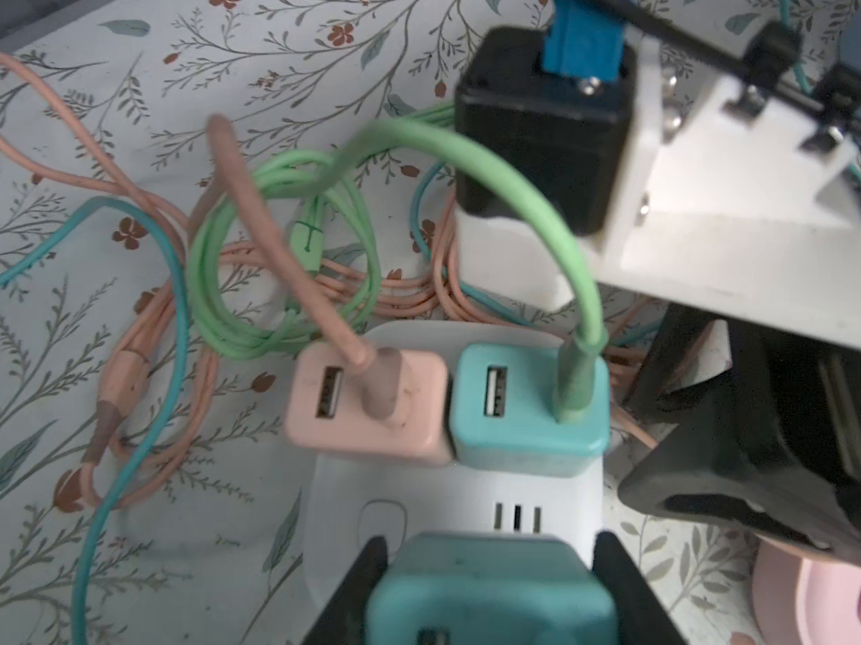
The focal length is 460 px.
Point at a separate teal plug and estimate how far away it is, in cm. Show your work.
Location: (490, 615)
Endpoints: (365, 620), (616, 620)
Size in the image = 616 - 365 = 251 px
Actual size: about 3.8 cm
Depth = focal length * actual size / size in the image = 460 * 3.8 / 251 = 7.0 cm
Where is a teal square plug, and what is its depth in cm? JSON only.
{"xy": [508, 434], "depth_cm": 11.3}
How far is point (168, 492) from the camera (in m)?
0.182
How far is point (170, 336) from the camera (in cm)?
20.4
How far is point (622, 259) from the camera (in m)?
0.090
